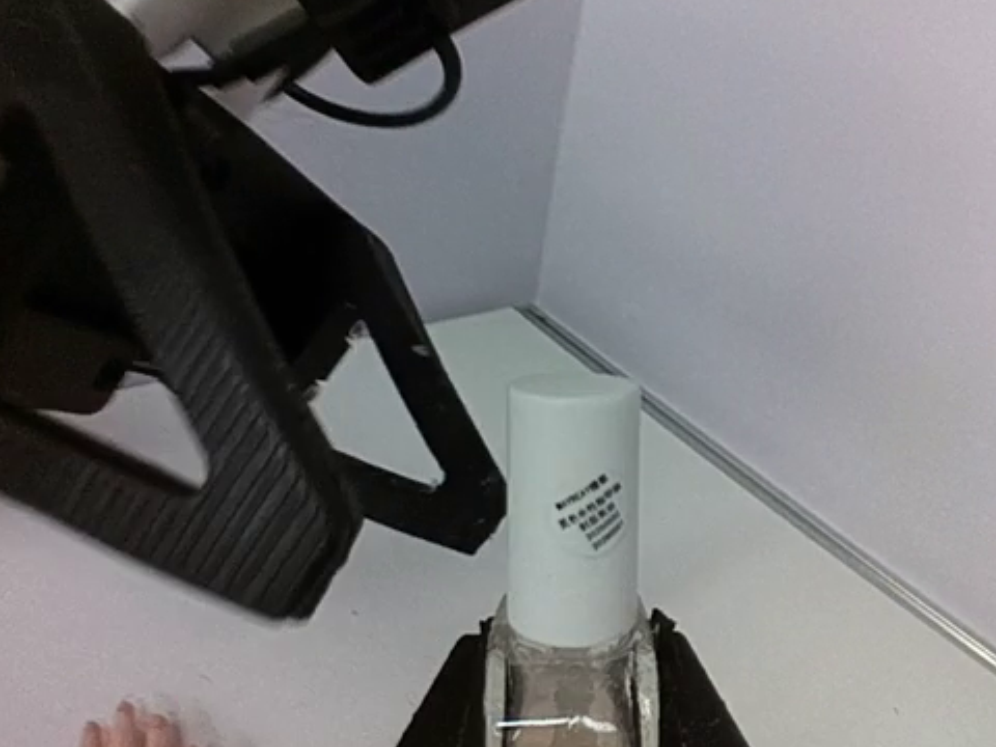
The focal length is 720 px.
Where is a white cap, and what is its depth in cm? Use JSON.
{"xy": [573, 428], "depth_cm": 7.7}
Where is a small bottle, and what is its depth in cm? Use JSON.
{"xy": [573, 667], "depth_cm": 7.7}
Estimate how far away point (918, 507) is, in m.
0.561
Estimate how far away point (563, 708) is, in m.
0.073
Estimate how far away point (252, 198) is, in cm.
13.1
